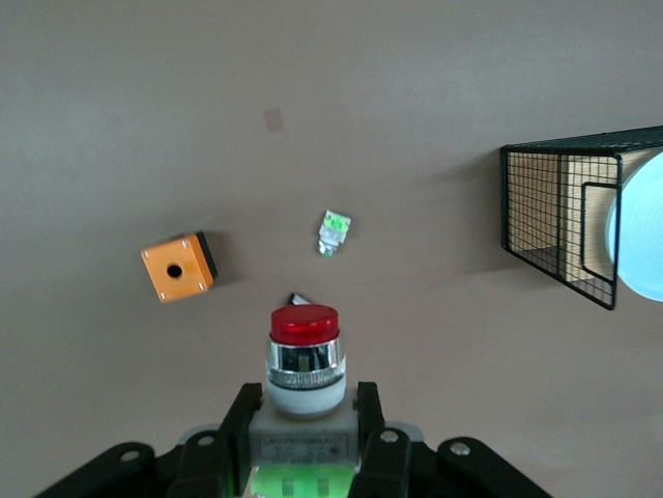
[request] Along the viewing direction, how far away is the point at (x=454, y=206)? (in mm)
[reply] 606 mm
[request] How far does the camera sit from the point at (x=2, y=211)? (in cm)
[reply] 58.9 cm
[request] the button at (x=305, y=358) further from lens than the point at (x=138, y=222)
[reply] No
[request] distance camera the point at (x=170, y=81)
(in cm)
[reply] 54.8 cm
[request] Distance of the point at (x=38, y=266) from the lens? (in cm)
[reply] 61.3 cm
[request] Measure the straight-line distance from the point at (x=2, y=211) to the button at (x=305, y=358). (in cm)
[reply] 67.2 cm
